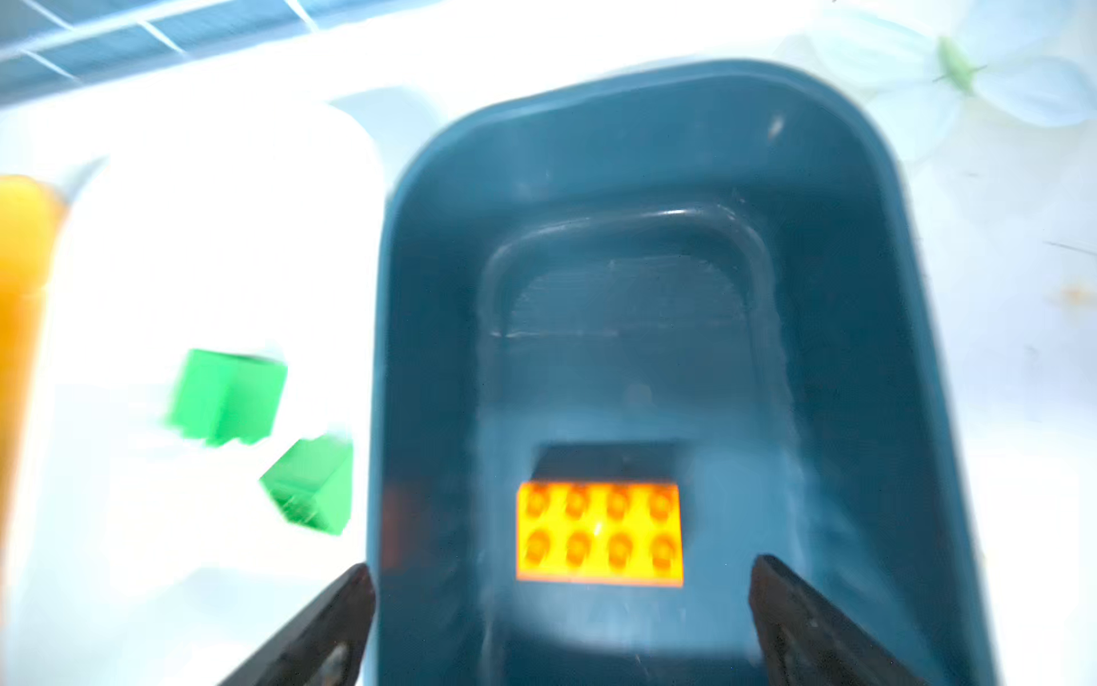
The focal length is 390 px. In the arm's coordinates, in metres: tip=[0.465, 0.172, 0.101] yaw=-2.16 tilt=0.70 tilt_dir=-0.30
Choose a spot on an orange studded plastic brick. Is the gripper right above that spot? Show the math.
Orange studded plastic brick: pixel (596, 532)
Spot straight below the gripper: (588, 525)
Gap right in the picture: about 0.003 m
Gap up in the picture: about -0.003 m
Picture right, in the arm's axes = (cos(yaw), sin(yaw)) = (cos(-2.16), sin(-2.16)) = (-0.556, -0.831)
Picture up, in the arm's axes = (-sin(yaw), cos(yaw)) = (0.831, -0.556)
Move = gap right * picture right + gap up * picture up = 0.003 * (-0.556, -0.831) + (-0.003) * (0.831, -0.556) = (-0.004, -0.001) m
Target = tip + move = (0.465, 0.172) + (-0.004, -0.001) = (0.461, 0.171) m
Length of the move = sqrt((-0.004)^2 + (-0.001)^2) = 0.004 m
Lined up (within 0.02 m)? 0.004 < 0.02, so yes
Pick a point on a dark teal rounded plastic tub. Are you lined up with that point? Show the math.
Dark teal rounded plastic tub: pixel (653, 303)
Spot straight below the gripper: (588, 525)
Gap right in the picture: about 0.029 m
Gap up in the picture: about 0.088 m
Picture right, in the arm's axes = (cos(yaw), sin(yaw)) = (cos(-2.16), sin(-2.16)) = (-0.556, -0.831)
Picture up, in the arm's axes = (-sin(yaw), cos(yaw)) = (0.831, -0.556)
Move = gap right * picture right + gap up * picture up = 0.029 * (-0.556, -0.831) + 0.088 * (0.831, -0.556) = (0.057, -0.073) m
Target = tip + move = (0.465, 0.172) + (0.057, -0.073) = (0.522, 0.099) m
Length of the move = sqrt(0.057^2 + (-0.073)^2) = 0.093 m
Lined up (within 0.02 m)? 0.093 >= 0.02, so no
